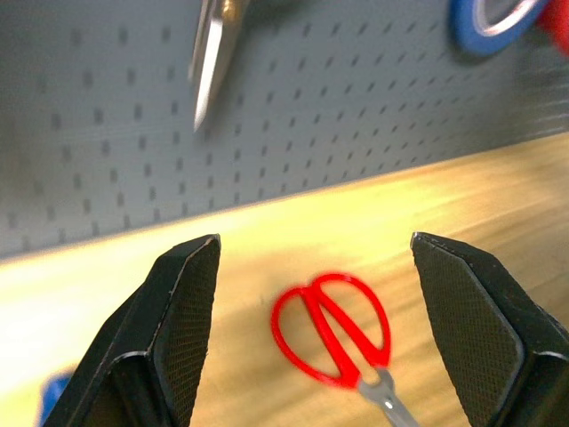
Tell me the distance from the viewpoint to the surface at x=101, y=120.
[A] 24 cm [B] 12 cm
[A]

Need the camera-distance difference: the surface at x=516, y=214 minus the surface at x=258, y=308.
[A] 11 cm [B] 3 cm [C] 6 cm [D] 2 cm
[A]

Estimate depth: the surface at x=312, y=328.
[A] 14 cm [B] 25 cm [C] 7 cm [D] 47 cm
[B]

